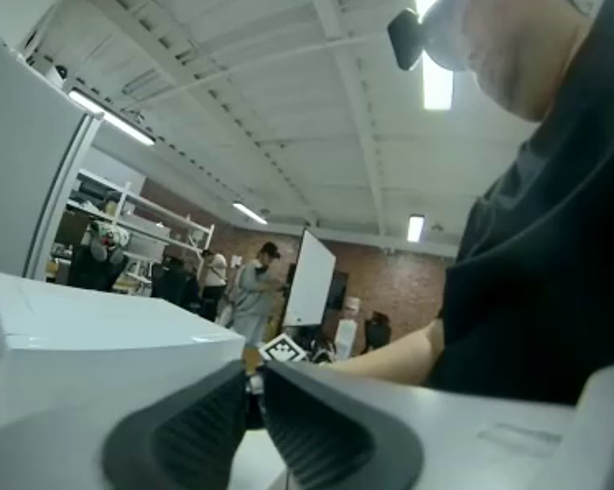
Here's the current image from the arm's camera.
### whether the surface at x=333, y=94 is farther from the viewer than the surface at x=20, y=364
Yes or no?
yes

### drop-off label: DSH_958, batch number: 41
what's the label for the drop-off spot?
it's DSH_958

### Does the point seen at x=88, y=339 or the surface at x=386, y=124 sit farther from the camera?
The more distant is the surface at x=386, y=124.

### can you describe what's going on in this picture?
it's a workshop or office-like room seen from low down, with a dark ridged gripper at the bottom of the view. someone stands close by on the right, and more people are in the background near shelves and a big upright board. long lights hang from the ceiling.

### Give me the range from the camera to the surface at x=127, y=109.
About 2.30 m from the camera.

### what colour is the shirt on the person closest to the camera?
their shirt is black.

